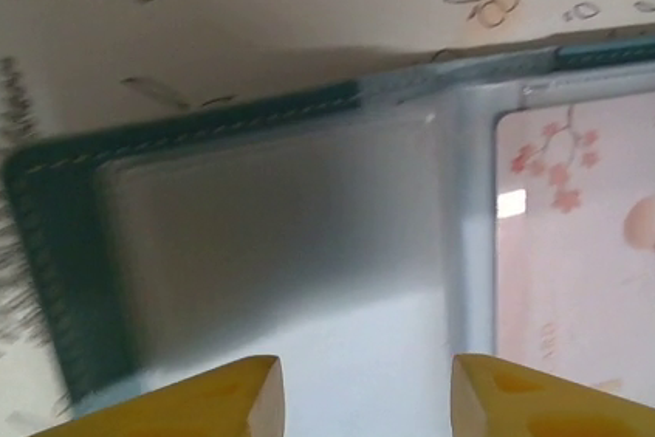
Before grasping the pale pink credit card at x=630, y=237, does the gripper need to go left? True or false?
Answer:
false
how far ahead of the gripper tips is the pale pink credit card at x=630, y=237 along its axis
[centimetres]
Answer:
4.1cm
